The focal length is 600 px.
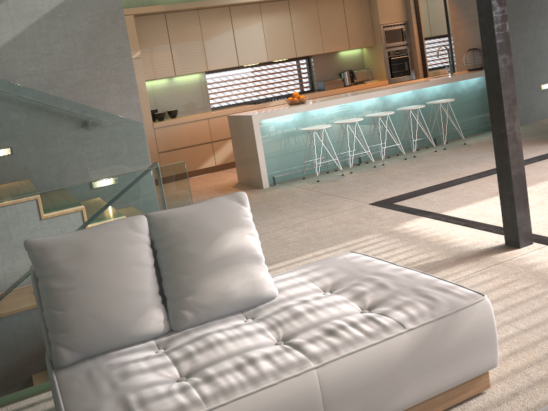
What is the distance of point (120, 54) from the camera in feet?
20.7

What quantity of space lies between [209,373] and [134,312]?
1.59 feet

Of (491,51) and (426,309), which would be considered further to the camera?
(491,51)

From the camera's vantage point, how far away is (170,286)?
2528mm

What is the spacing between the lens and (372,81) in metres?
10.2

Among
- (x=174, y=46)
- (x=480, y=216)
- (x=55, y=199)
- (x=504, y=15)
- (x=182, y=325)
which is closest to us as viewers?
(x=182, y=325)

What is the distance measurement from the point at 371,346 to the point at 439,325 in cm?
29

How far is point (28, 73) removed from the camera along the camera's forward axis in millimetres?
5934

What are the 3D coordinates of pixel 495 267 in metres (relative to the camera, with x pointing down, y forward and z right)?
(0.37, 3.70, 1.33)

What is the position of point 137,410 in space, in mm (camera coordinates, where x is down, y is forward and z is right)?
(632, 1940, -424)

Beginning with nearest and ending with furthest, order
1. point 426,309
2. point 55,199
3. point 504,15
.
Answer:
point 426,309 → point 55,199 → point 504,15

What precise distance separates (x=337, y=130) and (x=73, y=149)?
3.79 meters

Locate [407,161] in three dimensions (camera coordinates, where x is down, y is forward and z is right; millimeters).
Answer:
(-554, 7523, 1674)

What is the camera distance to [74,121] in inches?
194

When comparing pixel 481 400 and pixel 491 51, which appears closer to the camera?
pixel 481 400

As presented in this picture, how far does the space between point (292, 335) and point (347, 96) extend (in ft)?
18.6

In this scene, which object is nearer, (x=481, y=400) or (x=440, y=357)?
(x=440, y=357)

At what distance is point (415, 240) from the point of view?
4.44m

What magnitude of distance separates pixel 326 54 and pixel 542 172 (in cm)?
531

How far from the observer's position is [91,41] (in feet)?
20.2

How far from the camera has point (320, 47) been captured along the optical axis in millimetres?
9863

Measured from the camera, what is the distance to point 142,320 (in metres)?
2.45

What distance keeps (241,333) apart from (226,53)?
24.2 ft
